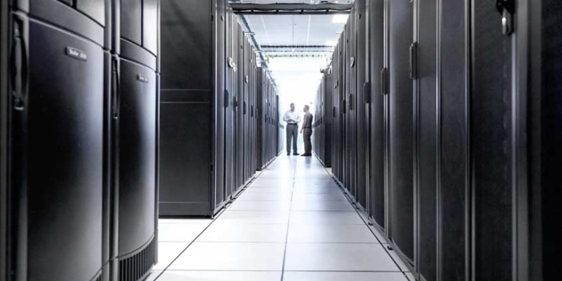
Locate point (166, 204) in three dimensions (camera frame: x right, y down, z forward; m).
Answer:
(-0.79, 0.44, 2.80)

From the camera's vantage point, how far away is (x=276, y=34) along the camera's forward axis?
10.4 m

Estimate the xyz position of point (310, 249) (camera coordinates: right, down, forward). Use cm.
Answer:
(15, 54, 200)

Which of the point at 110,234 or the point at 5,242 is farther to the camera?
the point at 110,234

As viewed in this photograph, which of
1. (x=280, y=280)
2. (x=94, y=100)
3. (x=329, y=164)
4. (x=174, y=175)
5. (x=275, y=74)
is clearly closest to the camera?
(x=94, y=100)

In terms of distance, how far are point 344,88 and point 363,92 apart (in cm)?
130

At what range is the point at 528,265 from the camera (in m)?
0.69

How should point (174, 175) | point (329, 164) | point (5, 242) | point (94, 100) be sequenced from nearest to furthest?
point (5, 242), point (94, 100), point (174, 175), point (329, 164)

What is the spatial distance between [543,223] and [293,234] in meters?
1.73

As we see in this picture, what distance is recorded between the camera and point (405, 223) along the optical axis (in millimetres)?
1670

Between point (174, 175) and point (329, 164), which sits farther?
point (329, 164)

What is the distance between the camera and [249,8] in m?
5.90

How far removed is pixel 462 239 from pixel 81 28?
1134 millimetres

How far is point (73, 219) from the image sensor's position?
42.4 inches

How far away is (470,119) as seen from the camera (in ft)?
3.26

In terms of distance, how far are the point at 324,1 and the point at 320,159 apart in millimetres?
3142

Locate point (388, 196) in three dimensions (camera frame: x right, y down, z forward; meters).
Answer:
(0.53, 0.27, 1.97)

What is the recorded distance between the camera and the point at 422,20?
1408 mm

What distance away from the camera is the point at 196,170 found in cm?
278

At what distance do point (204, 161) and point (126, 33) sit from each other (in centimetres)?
147

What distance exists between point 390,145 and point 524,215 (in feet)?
4.17

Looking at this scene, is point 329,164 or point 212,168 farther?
point 329,164

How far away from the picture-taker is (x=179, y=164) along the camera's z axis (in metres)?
2.78
